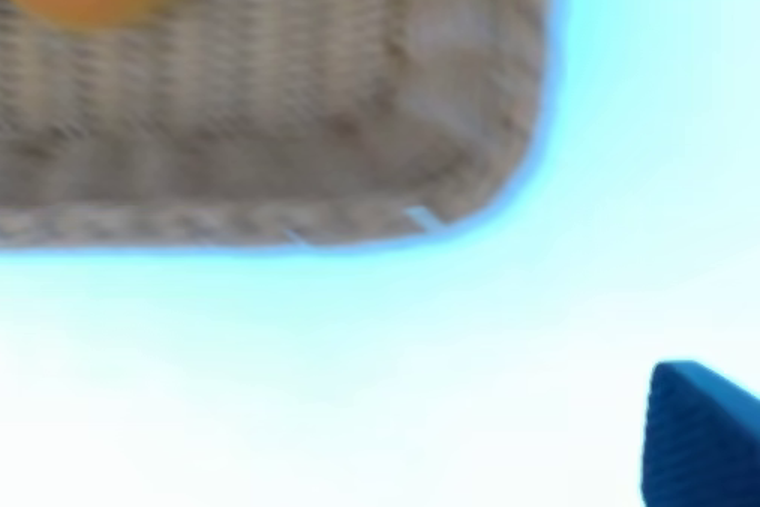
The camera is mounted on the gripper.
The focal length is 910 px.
| the tan basket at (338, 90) separation from fingertips | 19.5 centimeters |
